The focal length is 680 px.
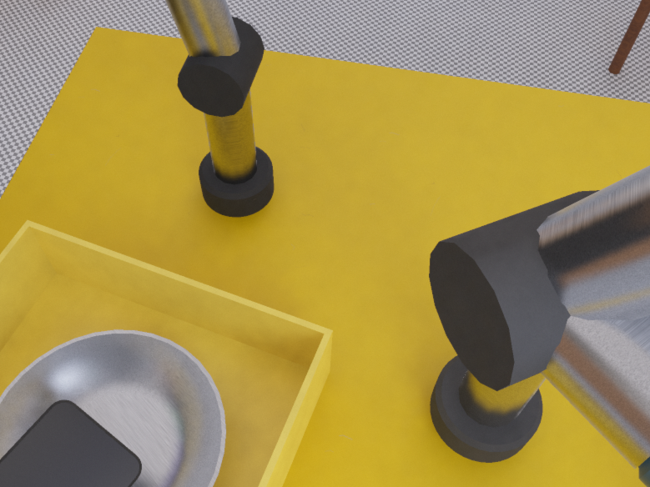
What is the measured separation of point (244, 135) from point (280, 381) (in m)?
0.205

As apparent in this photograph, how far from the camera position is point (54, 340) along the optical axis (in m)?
0.562

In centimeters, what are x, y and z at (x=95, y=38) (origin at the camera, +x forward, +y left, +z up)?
(77.2, 26.1, 23.3)

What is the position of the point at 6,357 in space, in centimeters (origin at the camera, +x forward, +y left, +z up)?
(55.3, 25.9, -9.2)

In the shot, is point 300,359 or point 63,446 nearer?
point 63,446

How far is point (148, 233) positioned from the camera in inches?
24.67

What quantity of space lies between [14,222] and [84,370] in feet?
0.609

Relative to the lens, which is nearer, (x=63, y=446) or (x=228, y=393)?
(x=63, y=446)

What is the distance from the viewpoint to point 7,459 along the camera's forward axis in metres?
0.434

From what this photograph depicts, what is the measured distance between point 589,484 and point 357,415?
18.0cm

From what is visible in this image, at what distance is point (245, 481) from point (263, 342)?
0.106 meters

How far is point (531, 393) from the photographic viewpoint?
44.6cm

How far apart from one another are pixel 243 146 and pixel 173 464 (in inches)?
10.27

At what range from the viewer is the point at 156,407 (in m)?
0.528

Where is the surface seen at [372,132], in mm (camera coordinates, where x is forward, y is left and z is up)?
(703, -49, 115)

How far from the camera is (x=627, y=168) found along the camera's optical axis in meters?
0.683

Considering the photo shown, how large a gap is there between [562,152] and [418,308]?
0.244m

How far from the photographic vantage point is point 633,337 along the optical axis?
23.3 cm

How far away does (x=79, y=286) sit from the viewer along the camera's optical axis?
0.590m

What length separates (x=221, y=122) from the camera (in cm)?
54.9
